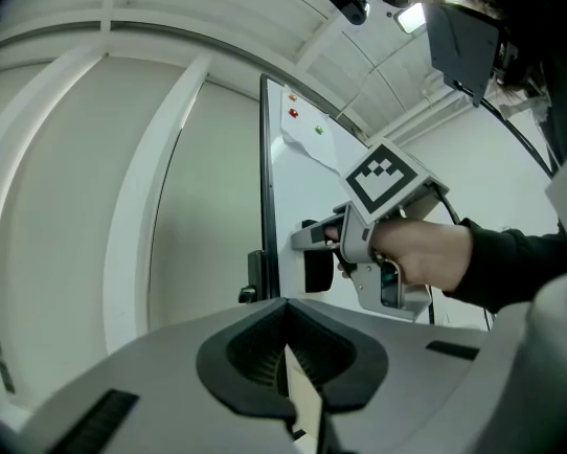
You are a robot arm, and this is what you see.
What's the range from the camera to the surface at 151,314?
around 446 millimetres

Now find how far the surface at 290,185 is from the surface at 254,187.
around 645 millimetres

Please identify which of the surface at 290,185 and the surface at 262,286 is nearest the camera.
the surface at 262,286

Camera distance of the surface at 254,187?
around 906 millimetres

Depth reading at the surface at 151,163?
around 417 millimetres

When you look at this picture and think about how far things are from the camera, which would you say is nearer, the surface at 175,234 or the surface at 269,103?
the surface at 269,103

